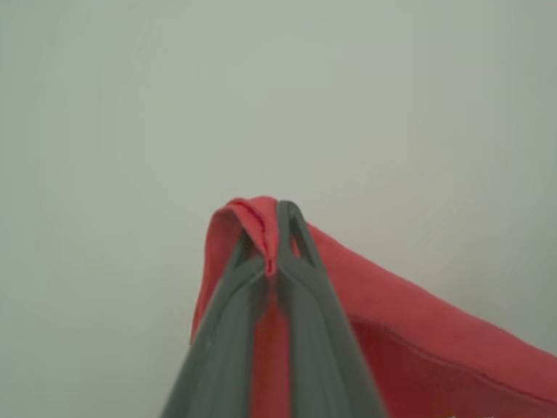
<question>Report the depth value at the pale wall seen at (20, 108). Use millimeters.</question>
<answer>237 mm</answer>
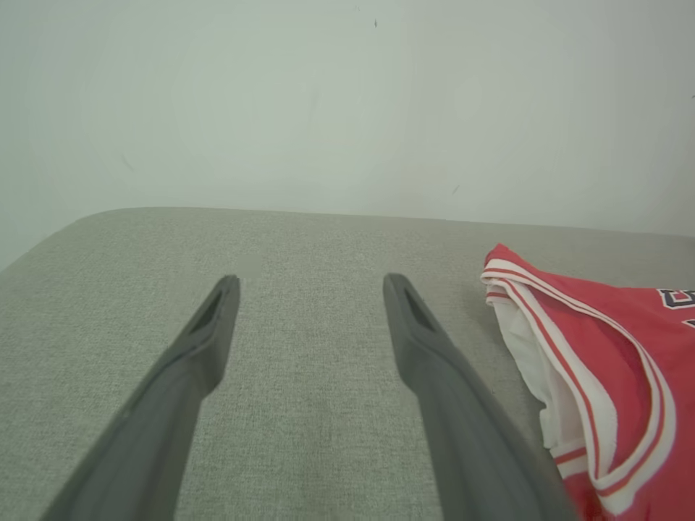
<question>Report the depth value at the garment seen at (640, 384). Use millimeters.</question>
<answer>222 mm</answer>
